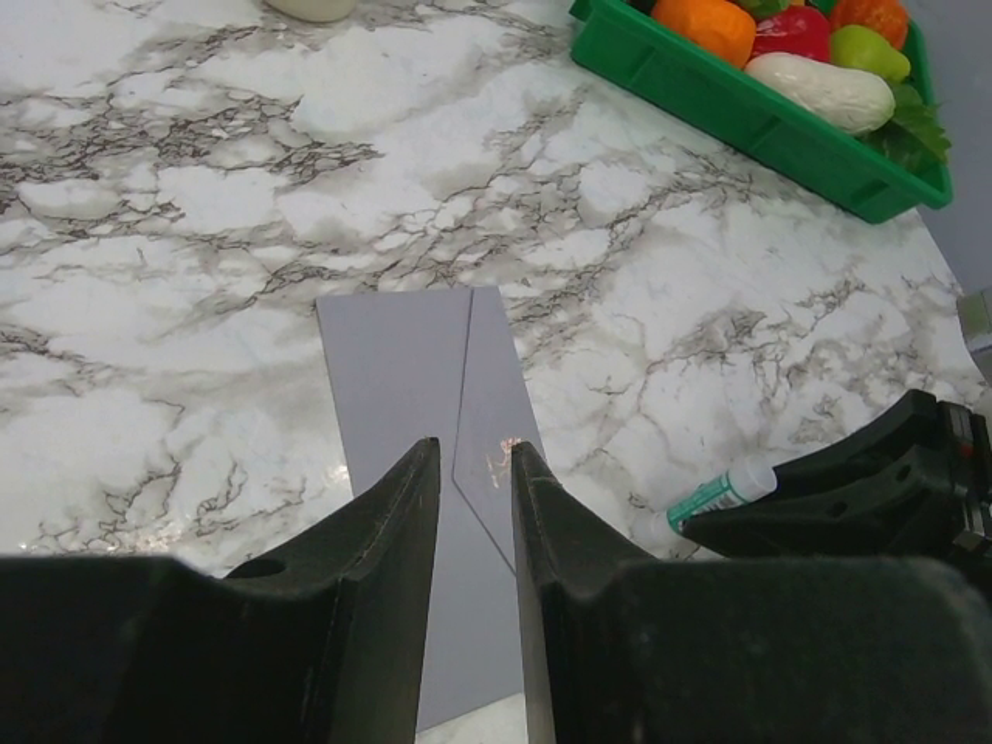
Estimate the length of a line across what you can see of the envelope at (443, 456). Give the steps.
Physical size ≈ 21.9 cm
Opposite edges: (408, 293), (497, 700)
Apparent size = √((497 - 408)² + (700 - 293)²) = 417 px
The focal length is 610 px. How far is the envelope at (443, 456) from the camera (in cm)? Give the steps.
Depth = focal length · physical size / apparent size = 610 · 21.9 / 417 = 32.0 cm
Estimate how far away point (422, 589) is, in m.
0.117
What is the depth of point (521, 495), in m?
0.108
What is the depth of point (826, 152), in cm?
50.4
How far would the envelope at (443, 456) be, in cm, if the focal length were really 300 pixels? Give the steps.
Depth = focal length · physical size / apparent size = 300 · 21.9 / 417 = 15.8 cm
